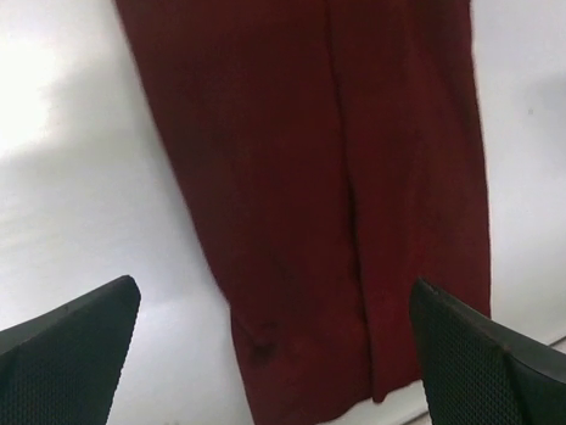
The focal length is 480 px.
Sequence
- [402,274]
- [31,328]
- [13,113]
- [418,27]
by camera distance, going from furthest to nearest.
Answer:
[402,274] > [418,27] > [13,113] > [31,328]

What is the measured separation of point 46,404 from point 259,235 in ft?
0.561

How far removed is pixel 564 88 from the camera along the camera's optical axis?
331 mm

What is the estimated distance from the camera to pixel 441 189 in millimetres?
286

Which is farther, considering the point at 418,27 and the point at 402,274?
the point at 402,274

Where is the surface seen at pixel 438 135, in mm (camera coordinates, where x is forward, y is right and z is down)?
(279, 91, -45)

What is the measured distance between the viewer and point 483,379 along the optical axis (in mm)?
90

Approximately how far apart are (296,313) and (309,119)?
0.361 feet

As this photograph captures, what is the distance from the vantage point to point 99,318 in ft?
0.393

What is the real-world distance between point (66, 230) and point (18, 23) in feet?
0.304

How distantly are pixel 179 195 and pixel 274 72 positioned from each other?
0.079 meters

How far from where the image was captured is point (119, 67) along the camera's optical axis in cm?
22.5

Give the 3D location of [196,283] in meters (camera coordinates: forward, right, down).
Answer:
(0.260, -0.047, 0.039)

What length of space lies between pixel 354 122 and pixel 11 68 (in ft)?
0.544

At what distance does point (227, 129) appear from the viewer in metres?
0.242

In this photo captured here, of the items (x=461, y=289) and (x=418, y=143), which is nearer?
(x=418, y=143)

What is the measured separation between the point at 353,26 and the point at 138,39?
10.8 cm

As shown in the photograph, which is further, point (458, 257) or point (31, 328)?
point (458, 257)

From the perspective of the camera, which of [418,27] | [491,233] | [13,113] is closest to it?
[13,113]

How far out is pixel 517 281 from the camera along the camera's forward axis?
0.354m

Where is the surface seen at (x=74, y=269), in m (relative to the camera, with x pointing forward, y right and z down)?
(0.236, -0.103, 0.028)

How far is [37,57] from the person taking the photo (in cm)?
21.2

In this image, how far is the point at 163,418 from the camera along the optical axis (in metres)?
0.270
